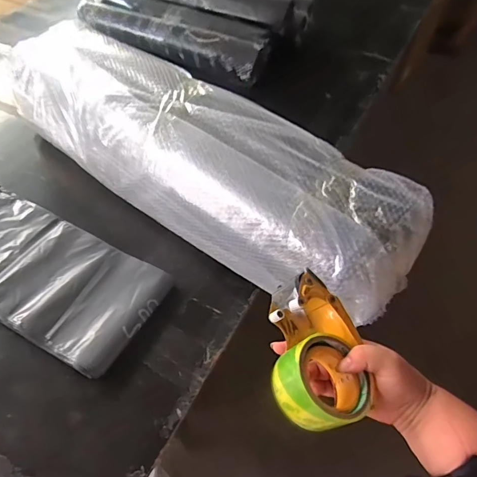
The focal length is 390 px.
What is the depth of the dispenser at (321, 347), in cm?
41.8
